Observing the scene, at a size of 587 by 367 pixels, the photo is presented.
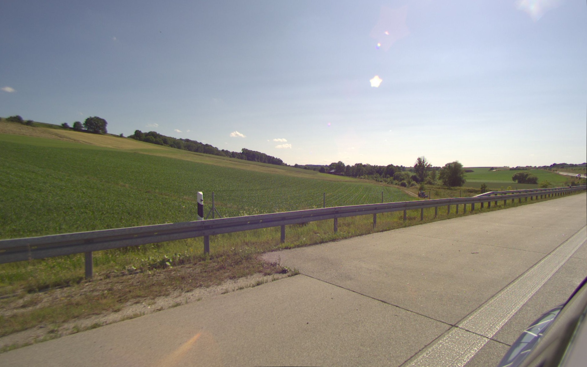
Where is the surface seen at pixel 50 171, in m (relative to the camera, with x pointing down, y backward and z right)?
(-1.57, -57.90, -45.66)

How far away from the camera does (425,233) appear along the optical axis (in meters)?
8.65

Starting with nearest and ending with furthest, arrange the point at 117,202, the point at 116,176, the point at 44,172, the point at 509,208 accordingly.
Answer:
1. the point at 509,208
2. the point at 117,202
3. the point at 44,172
4. the point at 116,176

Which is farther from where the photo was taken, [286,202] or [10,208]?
[286,202]

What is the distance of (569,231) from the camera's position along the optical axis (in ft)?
29.6

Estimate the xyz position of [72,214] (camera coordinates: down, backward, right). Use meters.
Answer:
(3.70, -33.64, -24.01)

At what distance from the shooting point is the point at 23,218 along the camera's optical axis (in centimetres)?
2906

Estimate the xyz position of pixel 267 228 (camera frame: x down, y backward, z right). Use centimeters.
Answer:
(151, -969, -70)

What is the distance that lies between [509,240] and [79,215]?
3836 centimetres

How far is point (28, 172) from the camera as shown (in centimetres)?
5513

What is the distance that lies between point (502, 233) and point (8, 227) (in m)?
35.7

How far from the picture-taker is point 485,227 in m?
9.71

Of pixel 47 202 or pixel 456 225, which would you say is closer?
pixel 456 225

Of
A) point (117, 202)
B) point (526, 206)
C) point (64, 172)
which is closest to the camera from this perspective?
point (526, 206)

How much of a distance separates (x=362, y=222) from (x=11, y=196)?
146 ft

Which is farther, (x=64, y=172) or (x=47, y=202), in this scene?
(x=64, y=172)

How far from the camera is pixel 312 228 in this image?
958 cm

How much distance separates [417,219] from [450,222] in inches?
43.3

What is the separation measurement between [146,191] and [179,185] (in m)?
16.5

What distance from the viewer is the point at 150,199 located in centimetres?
4790

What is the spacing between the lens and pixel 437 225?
33.3 ft

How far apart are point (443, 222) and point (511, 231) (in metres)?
2.21

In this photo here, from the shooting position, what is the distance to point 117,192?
4944cm
